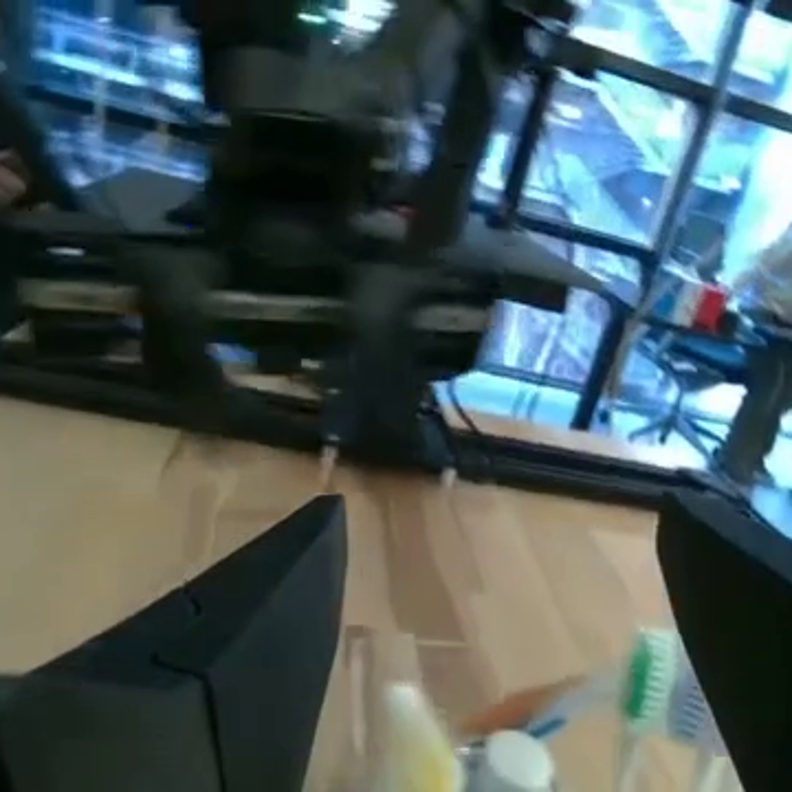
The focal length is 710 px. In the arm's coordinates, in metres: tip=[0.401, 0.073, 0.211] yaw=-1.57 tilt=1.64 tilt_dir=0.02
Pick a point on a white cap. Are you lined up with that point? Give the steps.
White cap: at (513, 755)
Going straight down, the gripper lands: below the image
Offset right in the image: about 0.036 m
Offset up in the image: about 0.081 m
Image right, in the arm's axes = (cos(yaw), sin(yaw)) = (cos(-1.57), sin(-1.57)) = (0.001, -1.000)
Image up, in the arm's axes = (-sin(yaw), cos(yaw)) = (1.000, 0.001)
Move = offset right * image right + offset up * image up = 0.036 * (0.001, -1.000) + 0.081 * (1.000, 0.001) = (0.081, -0.036) m
Goal = tip + move = (0.401, 0.073) + (0.081, -0.036) = (0.482, 0.037) m
Length of the move = sqrt(0.081^2 + (-0.036)^2) = 0.089 m
Lined up (within 0.02 m)? 0.089 >= 0.02, so no
